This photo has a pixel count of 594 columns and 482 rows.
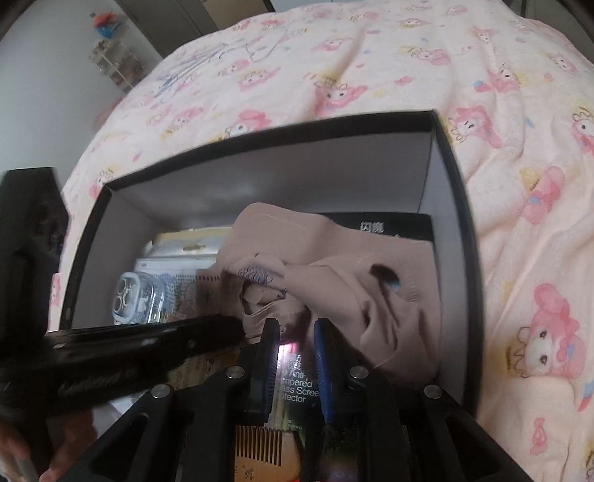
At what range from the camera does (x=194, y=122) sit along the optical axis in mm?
375

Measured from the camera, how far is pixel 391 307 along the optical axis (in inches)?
4.58

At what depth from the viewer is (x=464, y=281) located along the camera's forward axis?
3.29 inches

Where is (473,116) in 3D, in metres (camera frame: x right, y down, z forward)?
(0.201, -0.148, 0.201)

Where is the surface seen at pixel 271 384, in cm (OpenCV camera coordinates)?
(-0.9, 5.0, 7.6)

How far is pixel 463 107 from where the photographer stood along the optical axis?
211 mm

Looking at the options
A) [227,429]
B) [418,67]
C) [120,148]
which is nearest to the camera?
[227,429]

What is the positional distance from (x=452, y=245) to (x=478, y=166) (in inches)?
5.58

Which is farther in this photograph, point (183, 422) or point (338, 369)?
point (338, 369)

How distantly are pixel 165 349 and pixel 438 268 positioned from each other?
15.2cm

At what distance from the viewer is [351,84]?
28.4 cm

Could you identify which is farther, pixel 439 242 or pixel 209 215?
pixel 209 215

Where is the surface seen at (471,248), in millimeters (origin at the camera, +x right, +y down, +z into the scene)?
(67, 2, 77)

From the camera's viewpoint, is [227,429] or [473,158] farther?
[473,158]

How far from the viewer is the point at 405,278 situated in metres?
0.124

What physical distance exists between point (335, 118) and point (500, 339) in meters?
0.180

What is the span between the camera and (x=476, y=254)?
74 mm

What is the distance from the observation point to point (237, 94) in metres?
0.369

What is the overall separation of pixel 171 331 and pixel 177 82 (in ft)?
2.545

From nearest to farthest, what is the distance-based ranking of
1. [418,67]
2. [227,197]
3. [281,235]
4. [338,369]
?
[338,369] → [281,235] → [227,197] → [418,67]

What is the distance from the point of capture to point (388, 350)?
102mm

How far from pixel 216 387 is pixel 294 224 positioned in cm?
11.3

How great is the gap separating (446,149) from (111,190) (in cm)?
28.5
